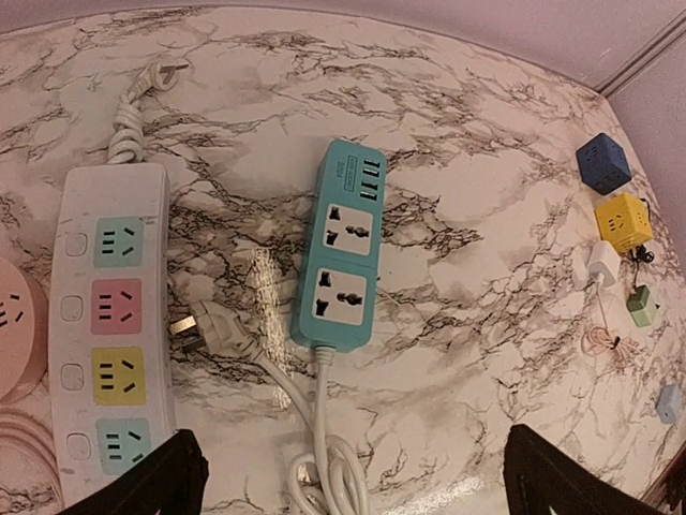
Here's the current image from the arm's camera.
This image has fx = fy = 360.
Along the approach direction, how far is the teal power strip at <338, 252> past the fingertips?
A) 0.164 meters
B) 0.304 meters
A
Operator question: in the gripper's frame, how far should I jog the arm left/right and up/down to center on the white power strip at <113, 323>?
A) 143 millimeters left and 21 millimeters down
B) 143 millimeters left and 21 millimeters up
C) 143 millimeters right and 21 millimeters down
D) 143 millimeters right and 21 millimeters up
A
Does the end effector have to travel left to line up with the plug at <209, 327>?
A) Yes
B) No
A
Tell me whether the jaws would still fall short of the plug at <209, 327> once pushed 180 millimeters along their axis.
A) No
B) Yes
A
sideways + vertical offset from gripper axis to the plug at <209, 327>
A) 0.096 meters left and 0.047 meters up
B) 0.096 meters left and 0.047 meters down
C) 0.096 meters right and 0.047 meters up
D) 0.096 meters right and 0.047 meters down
B
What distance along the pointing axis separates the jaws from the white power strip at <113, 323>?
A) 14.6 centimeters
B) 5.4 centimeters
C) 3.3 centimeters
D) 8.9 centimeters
D
